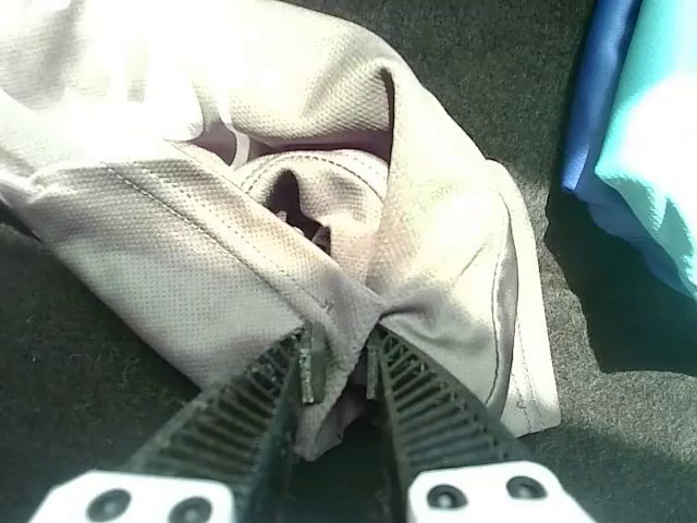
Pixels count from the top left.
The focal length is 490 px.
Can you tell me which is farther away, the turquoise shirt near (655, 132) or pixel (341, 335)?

The turquoise shirt near (655, 132).

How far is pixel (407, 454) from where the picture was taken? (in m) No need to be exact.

0.09 m.

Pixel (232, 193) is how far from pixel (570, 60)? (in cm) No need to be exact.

15 cm.

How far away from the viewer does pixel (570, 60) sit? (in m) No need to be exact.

0.20 m.

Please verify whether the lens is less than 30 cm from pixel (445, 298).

Yes.

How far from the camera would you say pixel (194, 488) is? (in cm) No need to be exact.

7 cm.

